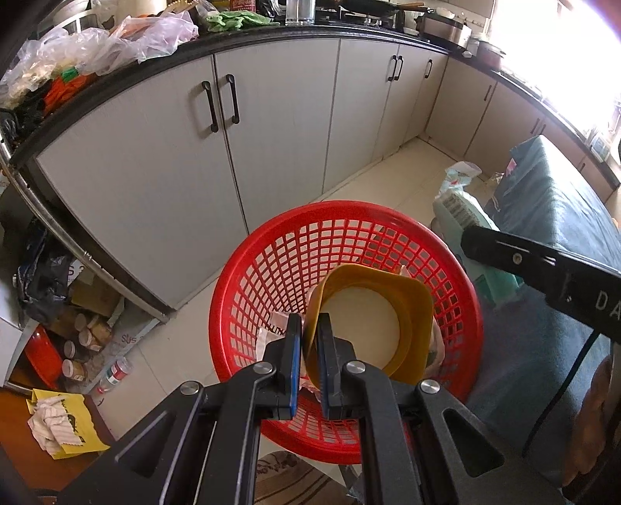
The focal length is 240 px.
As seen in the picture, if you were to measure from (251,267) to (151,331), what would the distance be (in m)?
0.827

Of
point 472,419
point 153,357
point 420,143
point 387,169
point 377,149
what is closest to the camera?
point 472,419

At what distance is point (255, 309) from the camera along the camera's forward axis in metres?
0.212

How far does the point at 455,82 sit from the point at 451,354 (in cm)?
170.9

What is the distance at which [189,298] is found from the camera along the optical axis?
0.793 metres

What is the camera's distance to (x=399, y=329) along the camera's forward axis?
126 mm

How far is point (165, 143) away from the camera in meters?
0.380

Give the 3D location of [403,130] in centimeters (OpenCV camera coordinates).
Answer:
(56.5, -76.5, 120.4)

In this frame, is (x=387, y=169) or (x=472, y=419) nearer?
(x=472, y=419)

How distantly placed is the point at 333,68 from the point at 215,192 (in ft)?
1.665

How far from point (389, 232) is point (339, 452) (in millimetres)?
186

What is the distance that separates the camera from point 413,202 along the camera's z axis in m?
1.135

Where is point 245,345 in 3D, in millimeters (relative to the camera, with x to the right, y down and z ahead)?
(-51, 70, 179)

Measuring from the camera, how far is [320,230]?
221 mm

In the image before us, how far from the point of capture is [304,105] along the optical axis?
0.589m

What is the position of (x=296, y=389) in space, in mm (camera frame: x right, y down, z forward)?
(-4, 45, 74)

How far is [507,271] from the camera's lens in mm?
87

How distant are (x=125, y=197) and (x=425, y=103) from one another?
5.317 ft

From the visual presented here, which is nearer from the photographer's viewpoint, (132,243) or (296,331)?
(296,331)

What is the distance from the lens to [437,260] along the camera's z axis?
0.637 feet

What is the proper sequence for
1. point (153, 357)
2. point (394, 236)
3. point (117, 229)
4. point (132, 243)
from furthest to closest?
point (153, 357)
point (132, 243)
point (117, 229)
point (394, 236)

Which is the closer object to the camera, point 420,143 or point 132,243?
point 132,243

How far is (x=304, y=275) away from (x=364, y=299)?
0.449ft
